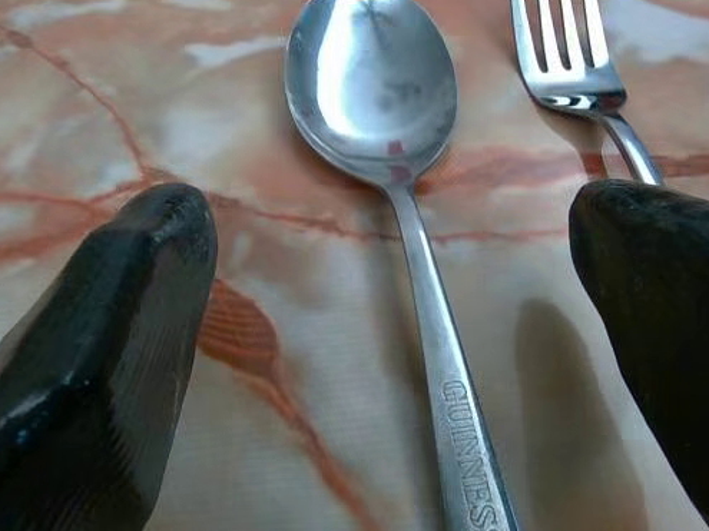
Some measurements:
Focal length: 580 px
the surface at (639,321) depth: 8 cm
depth to the surface at (513,349): 11 cm
estimated depth of the surface at (391,408): 10 cm
farther item, the surface at (430,425) vs the surface at (262,86): the surface at (262,86)
depth to the surface at (7,308): 11 cm
range to the surface at (441,30): 16 cm
